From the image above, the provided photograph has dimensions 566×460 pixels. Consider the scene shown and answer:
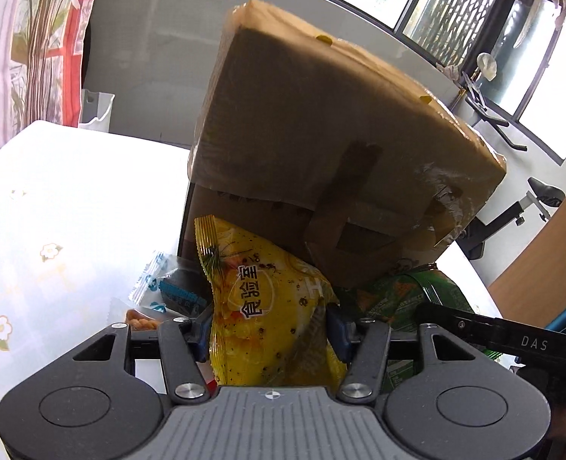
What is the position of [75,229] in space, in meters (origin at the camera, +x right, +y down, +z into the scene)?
(-0.210, -0.003, 0.232)

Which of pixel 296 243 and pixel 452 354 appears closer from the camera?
pixel 452 354

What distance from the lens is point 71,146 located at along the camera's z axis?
0.32 metres

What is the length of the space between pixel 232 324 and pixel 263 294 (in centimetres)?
1.9

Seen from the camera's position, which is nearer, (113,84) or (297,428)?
(297,428)

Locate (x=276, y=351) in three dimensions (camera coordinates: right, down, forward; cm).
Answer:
(-0.3, 5.3, 11.5)

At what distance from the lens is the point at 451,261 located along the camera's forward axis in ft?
1.64

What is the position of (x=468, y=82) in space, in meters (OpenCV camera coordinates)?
(1.066, -0.850, 1.209)

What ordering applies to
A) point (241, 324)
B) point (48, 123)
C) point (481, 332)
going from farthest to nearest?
point (48, 123), point (481, 332), point (241, 324)

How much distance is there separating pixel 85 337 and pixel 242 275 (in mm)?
152

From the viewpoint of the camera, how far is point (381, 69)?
0.521ft

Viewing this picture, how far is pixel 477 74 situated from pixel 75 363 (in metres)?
2.40

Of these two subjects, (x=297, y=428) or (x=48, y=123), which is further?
(x=48, y=123)

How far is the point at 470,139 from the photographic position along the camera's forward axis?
0.20 metres

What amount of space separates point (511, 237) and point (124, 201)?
1708 mm

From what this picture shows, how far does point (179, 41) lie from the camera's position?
1030mm

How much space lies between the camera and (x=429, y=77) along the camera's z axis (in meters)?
1.47

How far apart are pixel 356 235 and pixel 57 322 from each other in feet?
0.86

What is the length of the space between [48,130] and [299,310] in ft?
1.63

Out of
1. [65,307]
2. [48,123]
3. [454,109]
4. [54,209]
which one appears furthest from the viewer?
[454,109]

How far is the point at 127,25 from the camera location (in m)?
0.88

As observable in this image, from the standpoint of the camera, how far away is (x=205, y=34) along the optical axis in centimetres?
104.2

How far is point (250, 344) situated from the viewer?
0.371 ft
